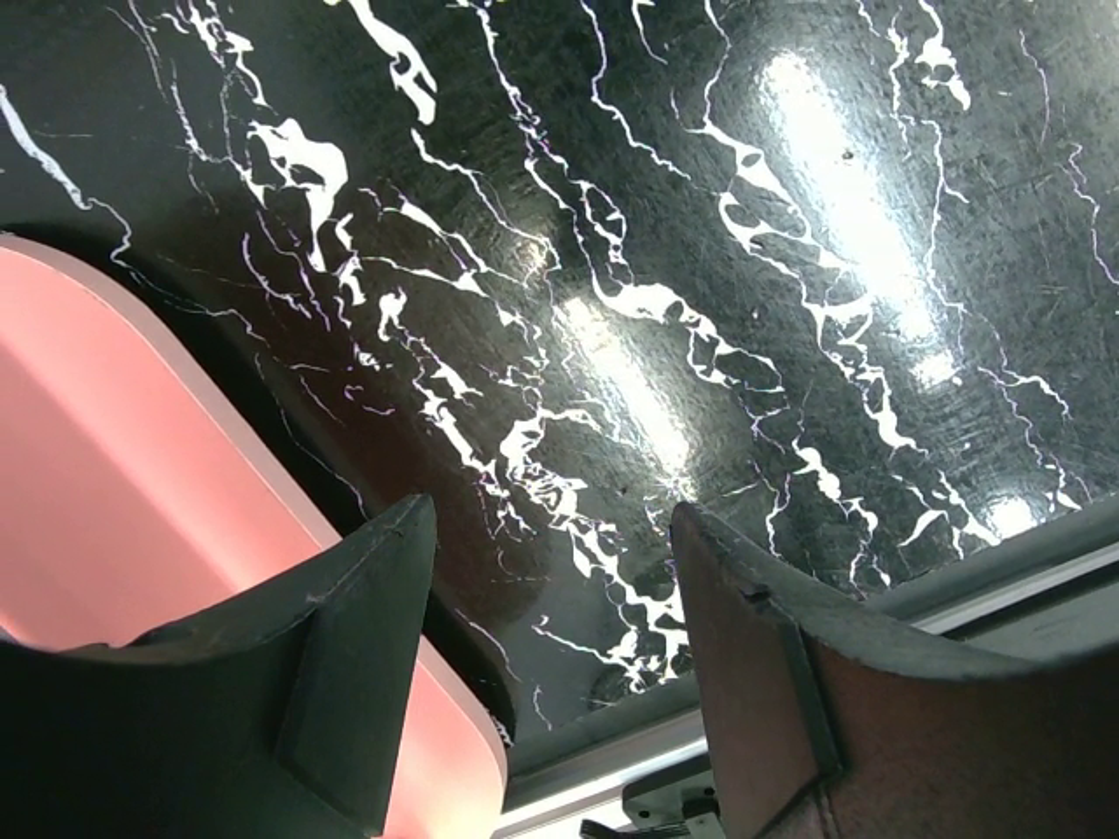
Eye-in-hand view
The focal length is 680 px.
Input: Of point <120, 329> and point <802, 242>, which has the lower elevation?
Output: point <802, 242>
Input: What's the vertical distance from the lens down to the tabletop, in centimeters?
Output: approximately 27 centimetres
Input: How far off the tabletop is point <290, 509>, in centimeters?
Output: approximately 3 centimetres
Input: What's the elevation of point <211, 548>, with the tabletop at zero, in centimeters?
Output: approximately 3 centimetres
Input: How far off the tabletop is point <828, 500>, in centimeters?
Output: approximately 0 centimetres
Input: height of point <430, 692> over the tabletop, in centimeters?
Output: approximately 3 centimetres
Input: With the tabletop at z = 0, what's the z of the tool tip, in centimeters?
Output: approximately 14 centimetres
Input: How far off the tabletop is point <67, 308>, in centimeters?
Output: approximately 3 centimetres
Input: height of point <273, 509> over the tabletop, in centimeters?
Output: approximately 3 centimetres
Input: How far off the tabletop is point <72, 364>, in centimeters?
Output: approximately 3 centimetres
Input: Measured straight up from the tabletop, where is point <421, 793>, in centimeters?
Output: approximately 3 centimetres
